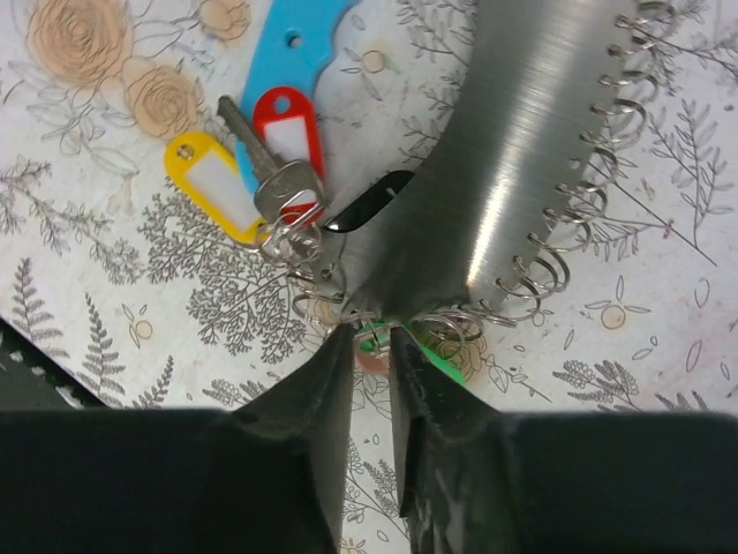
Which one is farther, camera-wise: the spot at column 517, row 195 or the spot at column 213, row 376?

spot at column 213, row 376

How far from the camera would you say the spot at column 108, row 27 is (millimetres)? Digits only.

167

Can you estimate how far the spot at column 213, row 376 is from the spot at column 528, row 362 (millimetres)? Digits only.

127

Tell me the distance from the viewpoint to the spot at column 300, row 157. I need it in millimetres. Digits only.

157

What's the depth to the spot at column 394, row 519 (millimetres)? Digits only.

189

